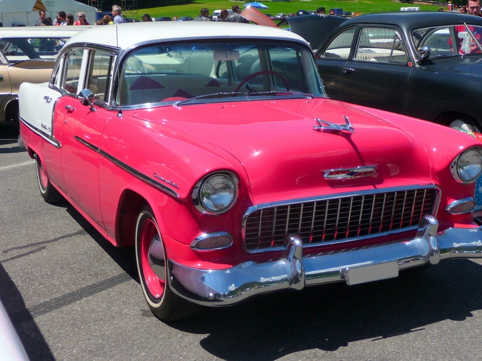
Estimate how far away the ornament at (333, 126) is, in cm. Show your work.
Endpoints: (313, 126), (354, 128)
Physical size: about 20.3 cm
Size in pixels = sqrt((354 - 313)^2 + (128 - 126)^2) = 41 px
Focal length: about 730 px
Distance = focal length * physical size / size in pixels = 730 * 20.3 / 41 = 361.4 cm
